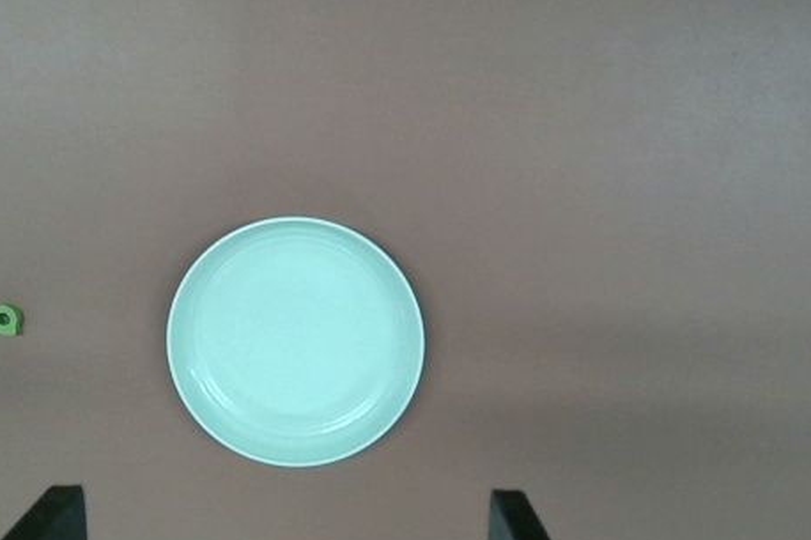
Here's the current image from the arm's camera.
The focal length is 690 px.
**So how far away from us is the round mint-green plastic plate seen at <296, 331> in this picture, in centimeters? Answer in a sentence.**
The estimated depth of the round mint-green plastic plate seen at <296, 331> from the camera is 54.9 cm.

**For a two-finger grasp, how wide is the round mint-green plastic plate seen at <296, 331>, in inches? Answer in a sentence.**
Width-wise, the round mint-green plastic plate seen at <296, 331> comes in at 7.8 in.

